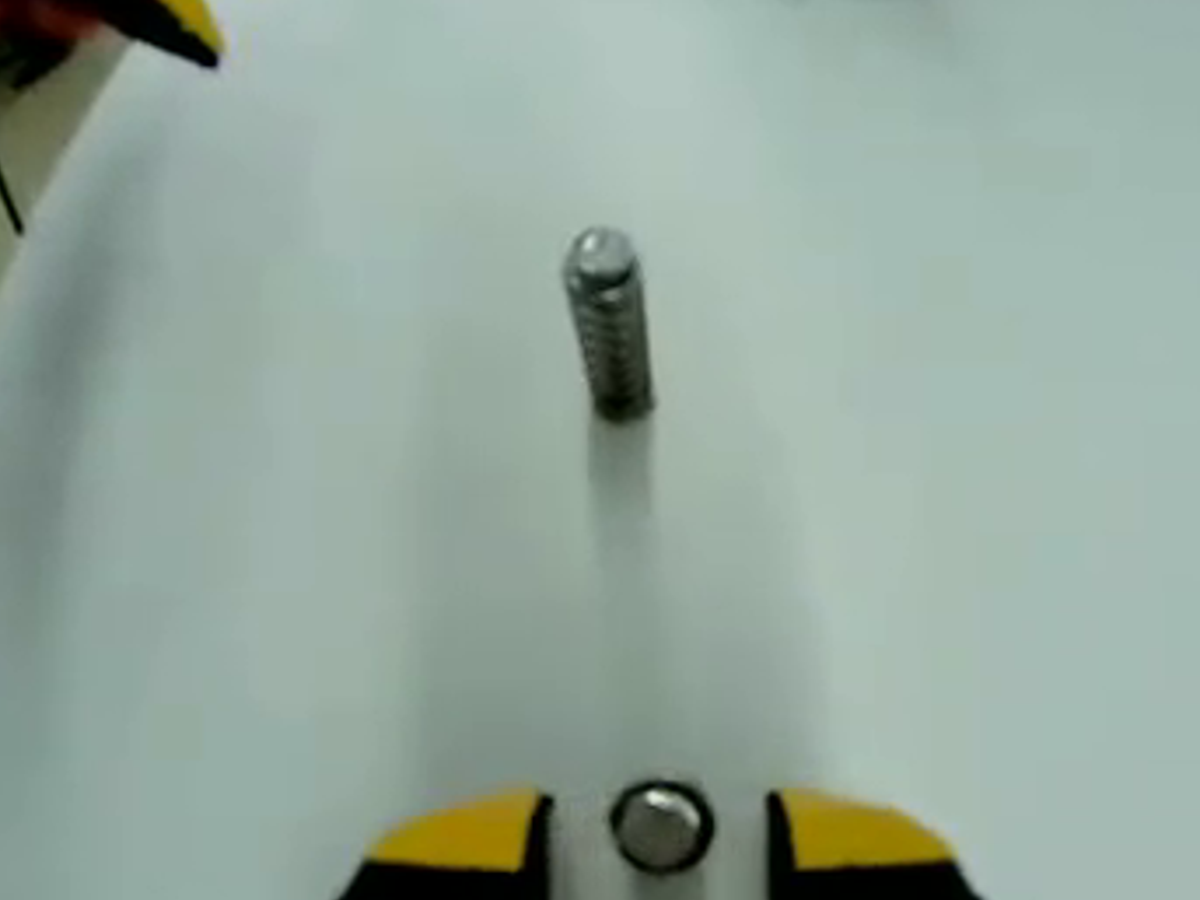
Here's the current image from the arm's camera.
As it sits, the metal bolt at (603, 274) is 58mm tall.
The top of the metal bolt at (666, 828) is 58mm above the table.
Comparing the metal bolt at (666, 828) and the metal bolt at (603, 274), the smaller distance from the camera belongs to the metal bolt at (666, 828).
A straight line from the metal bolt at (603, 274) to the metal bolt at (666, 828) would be 95mm long.
